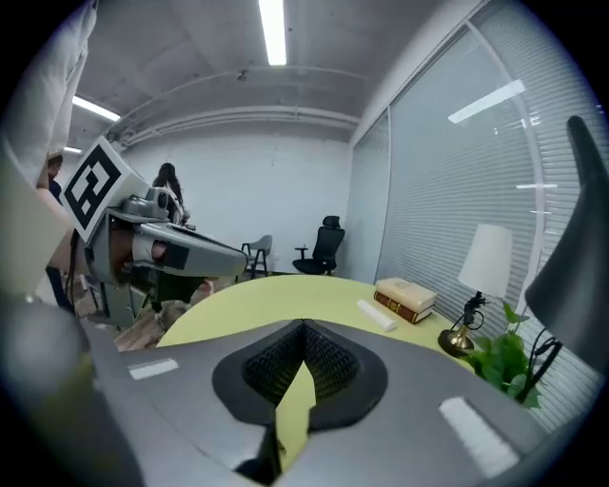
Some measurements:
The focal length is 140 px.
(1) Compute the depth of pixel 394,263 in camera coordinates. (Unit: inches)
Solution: about 40.7 in
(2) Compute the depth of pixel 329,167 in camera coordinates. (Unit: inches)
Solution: about 93.2 in
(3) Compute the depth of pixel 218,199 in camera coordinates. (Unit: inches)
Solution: about 94.9 in
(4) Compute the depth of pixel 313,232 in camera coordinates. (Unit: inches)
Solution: about 99.7 in
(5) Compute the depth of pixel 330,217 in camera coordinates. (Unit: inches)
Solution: about 89.5 in
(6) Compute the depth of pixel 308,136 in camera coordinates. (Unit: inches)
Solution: about 90.1 in
